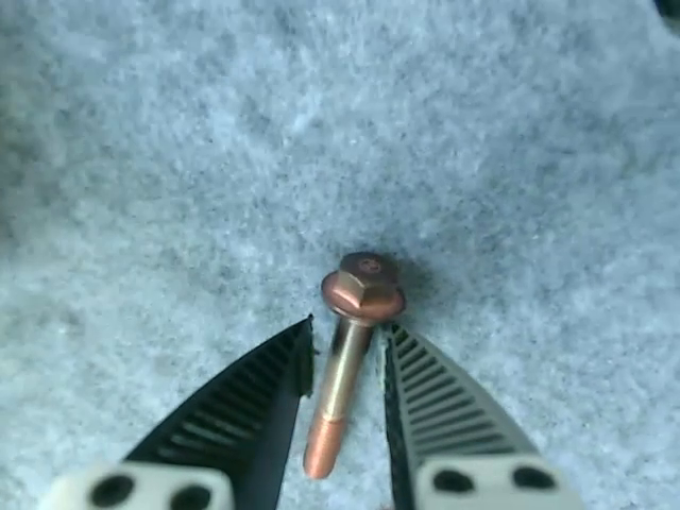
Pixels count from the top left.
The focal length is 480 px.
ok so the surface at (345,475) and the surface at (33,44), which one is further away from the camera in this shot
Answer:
The surface at (345,475).
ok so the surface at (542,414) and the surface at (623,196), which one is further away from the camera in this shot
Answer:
The surface at (542,414).
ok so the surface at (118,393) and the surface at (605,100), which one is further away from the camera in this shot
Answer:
The surface at (118,393).
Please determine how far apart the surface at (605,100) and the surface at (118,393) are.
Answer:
144 mm.
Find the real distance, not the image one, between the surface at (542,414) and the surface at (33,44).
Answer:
159 mm.
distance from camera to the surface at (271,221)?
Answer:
114 mm.
